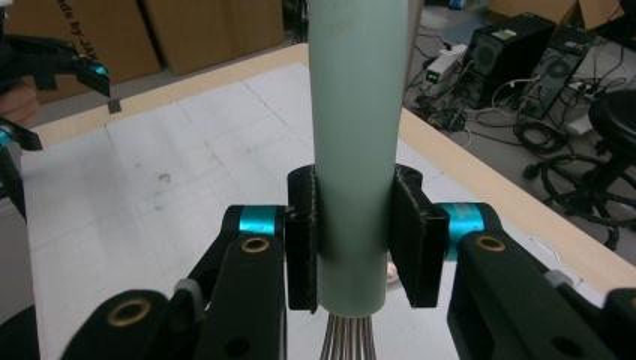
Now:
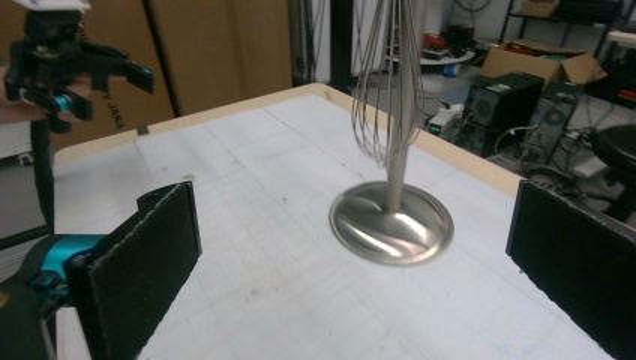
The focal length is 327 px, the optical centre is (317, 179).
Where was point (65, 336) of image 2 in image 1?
out of view
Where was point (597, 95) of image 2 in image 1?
[609, 36]
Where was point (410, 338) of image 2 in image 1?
out of view
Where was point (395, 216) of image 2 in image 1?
hidden
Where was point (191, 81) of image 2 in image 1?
[170, 17]
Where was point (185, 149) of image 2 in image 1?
[160, 138]
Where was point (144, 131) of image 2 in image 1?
[117, 108]
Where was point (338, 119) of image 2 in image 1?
hidden
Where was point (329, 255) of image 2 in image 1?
hidden
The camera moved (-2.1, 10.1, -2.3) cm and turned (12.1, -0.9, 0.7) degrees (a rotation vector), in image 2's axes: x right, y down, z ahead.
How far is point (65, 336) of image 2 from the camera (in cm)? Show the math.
Match in image 1: out of view, so can't triangulate
Depth by eye ≈ 28.5 cm
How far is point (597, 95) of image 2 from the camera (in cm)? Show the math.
Match in image 1: (609, 36)
Lens distortion: small
Corrected for the turn = (609, 36) rotated by (-12.1, 0.9, -0.7) degrees = (597, 108)
Parallax in y = 108 - 95 = 13 px
Pixels from centre = 108 - 179 = -71 px
Depth = (focal length * move down - pixels from centre * move ahead) / parallax = (327 * 10.1 - (-71) * (-2.3)) / 13 = (3302.7 - 163.3) / 13 = 3139.4 / 13 = 241.5 cm
